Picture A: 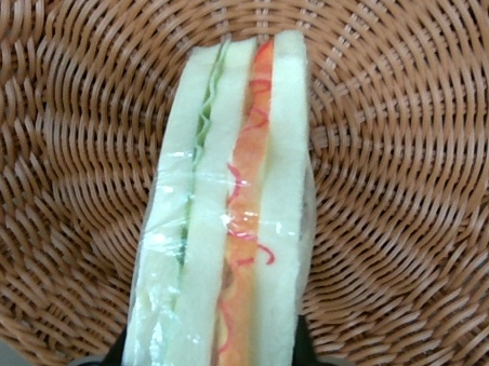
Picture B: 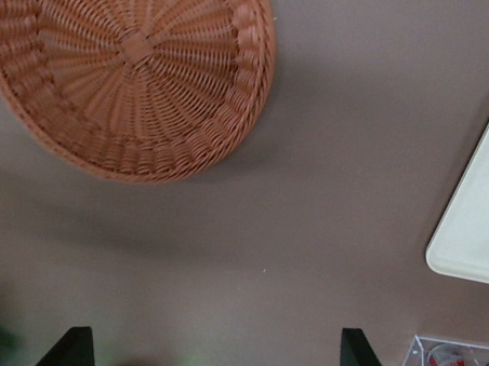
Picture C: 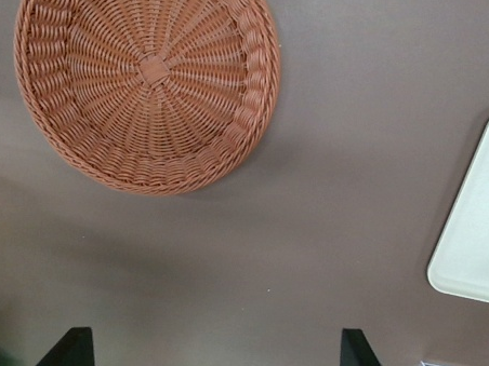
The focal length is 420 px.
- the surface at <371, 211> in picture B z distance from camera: 55 cm
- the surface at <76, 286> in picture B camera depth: 63 cm
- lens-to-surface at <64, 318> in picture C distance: 64 cm
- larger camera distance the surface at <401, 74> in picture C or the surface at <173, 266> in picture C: The surface at <173, 266> in picture C
